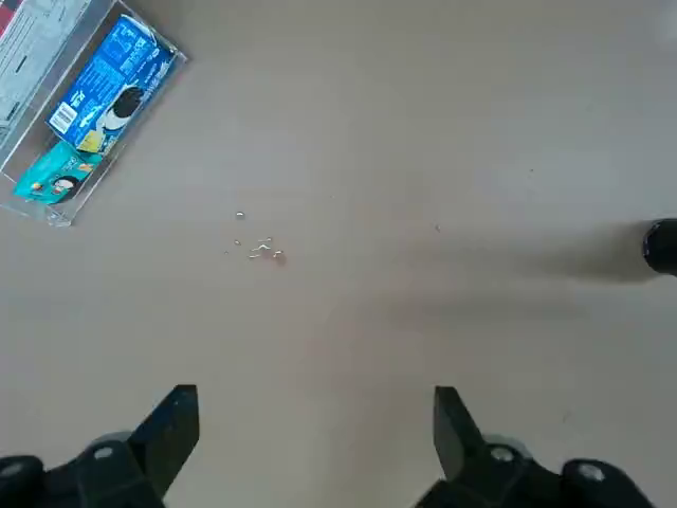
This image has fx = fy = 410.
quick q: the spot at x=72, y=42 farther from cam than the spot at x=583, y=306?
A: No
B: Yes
A

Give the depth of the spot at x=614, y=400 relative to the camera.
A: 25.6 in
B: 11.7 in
A

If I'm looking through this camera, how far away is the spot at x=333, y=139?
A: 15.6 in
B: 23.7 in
B

